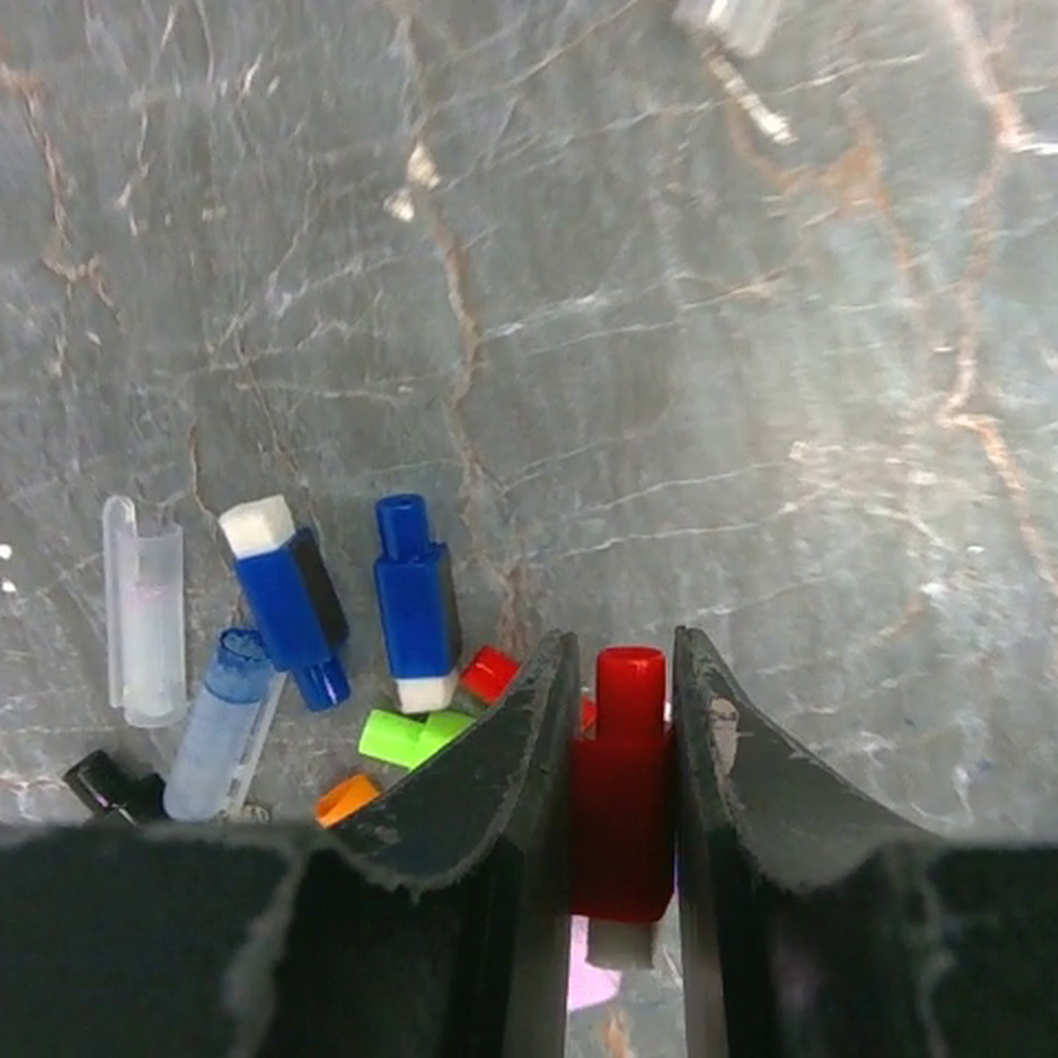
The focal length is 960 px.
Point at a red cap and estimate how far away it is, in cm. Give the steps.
Position in the image: (624, 772)
Endpoints: (622, 646), (622, 968)
Size in the image = 968 - 646 = 322 px
True size ≈ 4.1 cm
Distance from the camera = focal length * true size / size in the image = 960 * 4.1 / 322 = 12.2 cm
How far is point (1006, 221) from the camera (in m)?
0.164
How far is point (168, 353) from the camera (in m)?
0.171
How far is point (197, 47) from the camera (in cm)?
15.6
